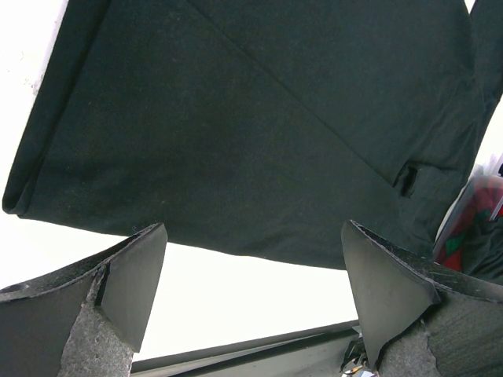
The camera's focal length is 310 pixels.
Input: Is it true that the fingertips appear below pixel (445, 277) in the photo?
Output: no
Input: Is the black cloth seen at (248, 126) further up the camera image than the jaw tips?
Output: yes
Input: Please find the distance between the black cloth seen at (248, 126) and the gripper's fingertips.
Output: 13.2 centimetres
